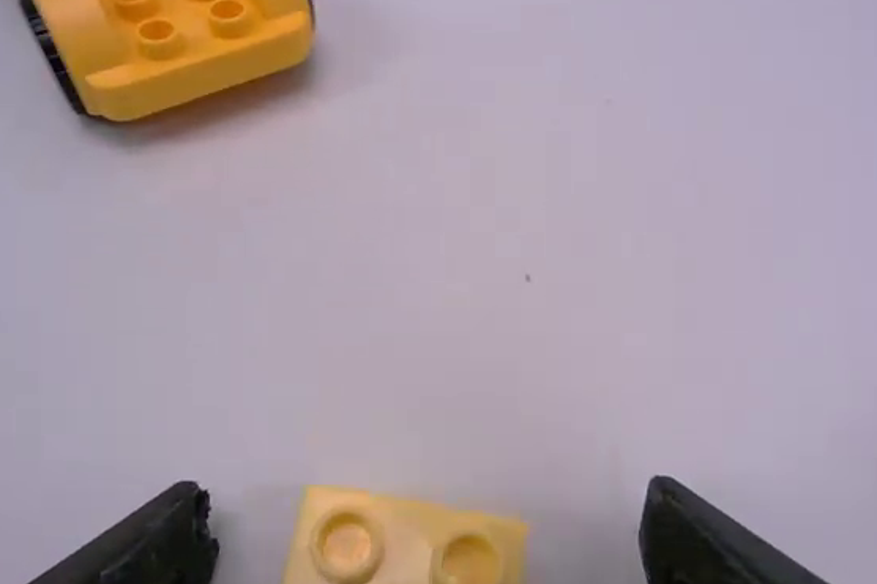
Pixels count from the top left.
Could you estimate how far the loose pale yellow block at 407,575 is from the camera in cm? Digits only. 8.1
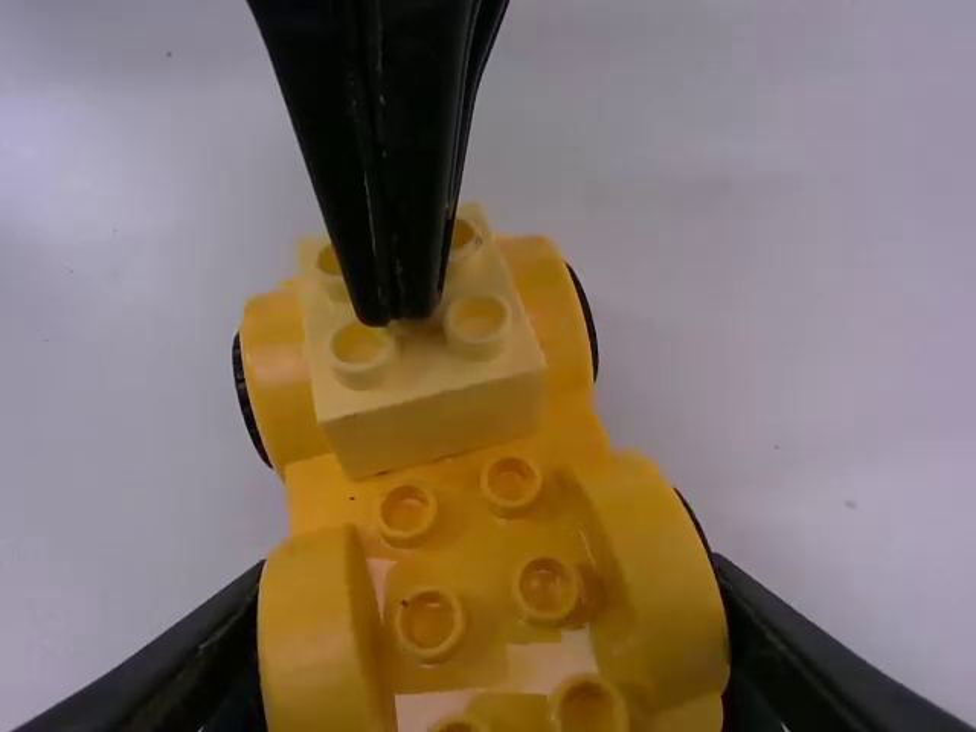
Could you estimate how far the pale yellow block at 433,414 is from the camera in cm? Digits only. 8.9
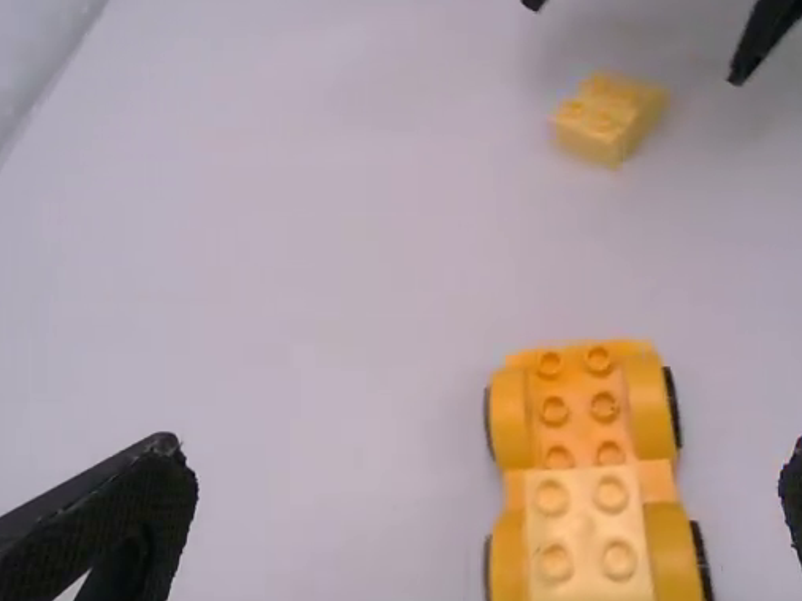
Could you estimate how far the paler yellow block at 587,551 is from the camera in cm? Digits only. 15.9
